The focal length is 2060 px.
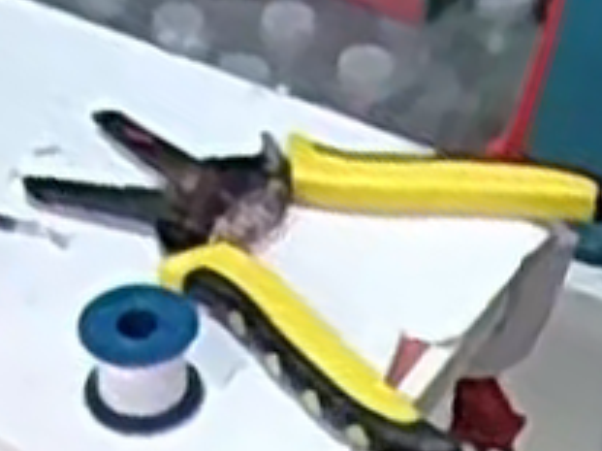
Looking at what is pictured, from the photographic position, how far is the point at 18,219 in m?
0.59

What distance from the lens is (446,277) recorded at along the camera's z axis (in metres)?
0.57

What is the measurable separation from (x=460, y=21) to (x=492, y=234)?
0.62m

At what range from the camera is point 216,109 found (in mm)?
630

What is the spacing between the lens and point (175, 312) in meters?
0.53

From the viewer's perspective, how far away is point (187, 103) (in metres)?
0.63

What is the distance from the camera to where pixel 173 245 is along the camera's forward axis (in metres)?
0.57

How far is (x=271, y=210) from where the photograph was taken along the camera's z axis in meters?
0.58

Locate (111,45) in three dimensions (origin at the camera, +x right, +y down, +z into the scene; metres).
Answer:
(-0.060, -0.057, 0.651)

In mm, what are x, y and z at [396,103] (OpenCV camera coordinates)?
(52, -67, 1124)

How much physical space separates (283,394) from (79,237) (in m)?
0.09

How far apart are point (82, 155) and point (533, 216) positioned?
0.13 metres

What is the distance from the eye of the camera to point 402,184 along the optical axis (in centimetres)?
58.5

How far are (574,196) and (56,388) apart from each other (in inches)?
6.13

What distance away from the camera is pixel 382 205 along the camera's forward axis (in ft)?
1.92

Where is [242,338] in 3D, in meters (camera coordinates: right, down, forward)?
(-0.015, 0.030, 0.544)

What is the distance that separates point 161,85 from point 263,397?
0.14 meters

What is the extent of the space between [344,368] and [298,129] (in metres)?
0.11
